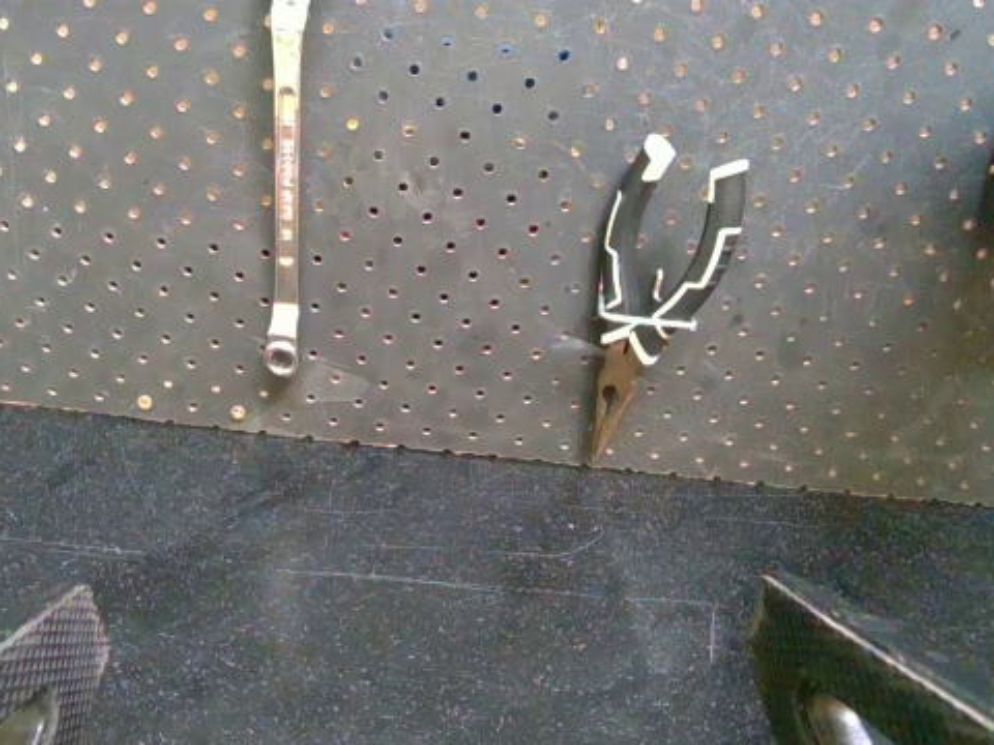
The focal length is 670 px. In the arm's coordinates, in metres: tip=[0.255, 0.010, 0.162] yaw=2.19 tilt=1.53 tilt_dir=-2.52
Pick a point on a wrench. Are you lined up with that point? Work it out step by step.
Wrench: at (286, 187)
Where the gripper would land if lowered vertically: below the picture
Gap right in the picture ≈ -0.073 m
Gap up in the picture ≈ 0.242 m
Picture right, in the arm's axes = (cos(yaw), sin(yaw)) = (cos(2.19), sin(2.19)) = (-0.580, 0.814)
Picture up, in the arm's axes = (-sin(yaw), cos(yaw)) = (-0.814, -0.580)
Move = gap right × picture right + gap up × picture up = -0.073 × (-0.580, 0.814) + 0.242 × (-0.814, -0.580) = (-0.155, -0.200) m
New position = tip + move = (0.255, 0.010) + (-0.155, -0.200) = (0.100, -0.190) m
Distance to move = √((-0.155)² + (-0.200)²) = 0.253 m
Lined up (within 0.02 m)? 0.253 ≥ 0.02, so no
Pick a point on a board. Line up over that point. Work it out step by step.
Board: at (444, 311)
Where the gripper would land if lowered vertically: below the picture
Gap right in the picture ≈ 0.008 m
Gap up in the picture ≈ 0.253 m
Picture right, in the arm's axes = (cos(yaw), sin(yaw)) = (cos(2.19), sin(2.19)) = (-0.580, 0.814)
Picture up, in the arm's axes = (-sin(yaw), cos(yaw)) = (-0.814, -0.580)
Move = gap right × picture right + gap up × picture up = 0.008 × (-0.580, 0.814) + 0.253 × (-0.814, -0.580) = (-0.211, -0.140) m
New position = tip + move = (0.255, 0.010) + (-0.211, -0.140) = (0.044, -0.130) m
Distance to move = √((-0.211)² + (-0.140)²) = 0.253 m
Lined up to begin with (within 0.02 m)? 0.253 ≥ 0.02, so no
